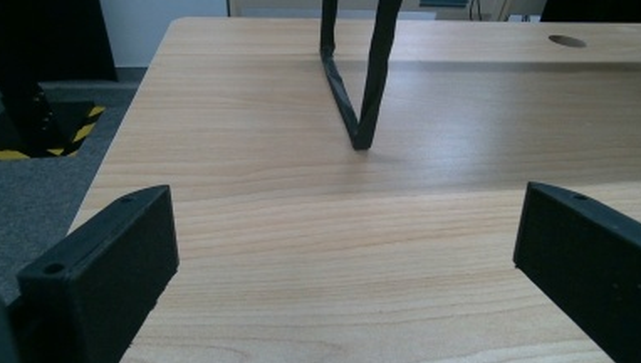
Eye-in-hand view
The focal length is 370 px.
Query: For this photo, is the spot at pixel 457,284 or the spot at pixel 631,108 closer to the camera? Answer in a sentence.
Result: Measured from the camera, the closer of the spot at pixel 457,284 and the spot at pixel 631,108 is the spot at pixel 457,284.
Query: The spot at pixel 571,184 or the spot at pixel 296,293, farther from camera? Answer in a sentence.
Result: Of the spot at pixel 571,184 and the spot at pixel 296,293, the one with the larger depth is the spot at pixel 571,184.
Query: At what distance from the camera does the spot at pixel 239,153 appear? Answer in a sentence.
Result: The spot at pixel 239,153 is at a depth of 0.267 m.
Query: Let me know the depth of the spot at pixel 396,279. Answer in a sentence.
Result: In this image, the depth of the spot at pixel 396,279 is roughly 0.193 m.
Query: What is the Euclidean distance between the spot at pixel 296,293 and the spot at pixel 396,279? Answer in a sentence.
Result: From the spot at pixel 296,293 to the spot at pixel 396,279 it is 0.054 m.
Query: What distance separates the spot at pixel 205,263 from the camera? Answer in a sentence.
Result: The distance between the lens and the spot at pixel 205,263 is 0.190 m.
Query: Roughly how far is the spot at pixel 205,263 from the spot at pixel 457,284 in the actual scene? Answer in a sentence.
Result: The estimated distance from the spot at pixel 457,284 to the spot at pixel 205,263 is 0.132 m.
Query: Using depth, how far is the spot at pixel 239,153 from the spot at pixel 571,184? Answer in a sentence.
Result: In the real scene, the spot at pixel 239,153 and the spot at pixel 571,184 are separated by 0.247 m, point to point.
